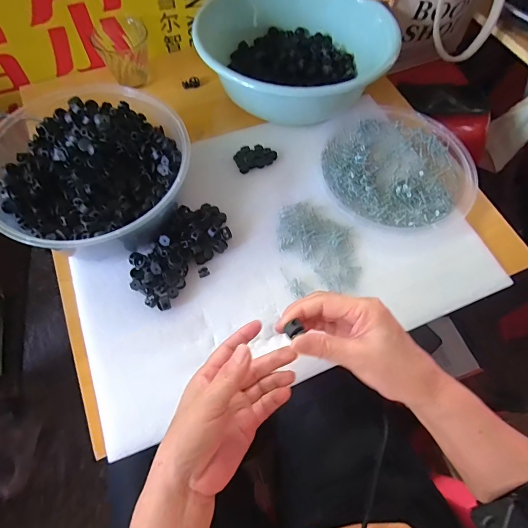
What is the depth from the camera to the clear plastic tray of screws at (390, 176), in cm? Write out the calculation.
Opposite edges: (321, 168), (475, 168)
Actual size across the view ≈ 23.7 cm
Apparent size = 475 - 321 = 154 px
Focal length ≈ 360 px
Distance = focal length · actual size / apparent size = 360 · 23.7 / 154 = 55.4 cm
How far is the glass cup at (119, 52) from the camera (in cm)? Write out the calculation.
Opposite edges: (122, 16), (123, 85)
Actual size across the view ≈ 11.9 cm
Apparent size = √((123 - 122)² + (85 - 16)²) = 69 px
Distance = focal length · actual size / apparent size = 360 · 11.9 / 69 = 62.1 cm
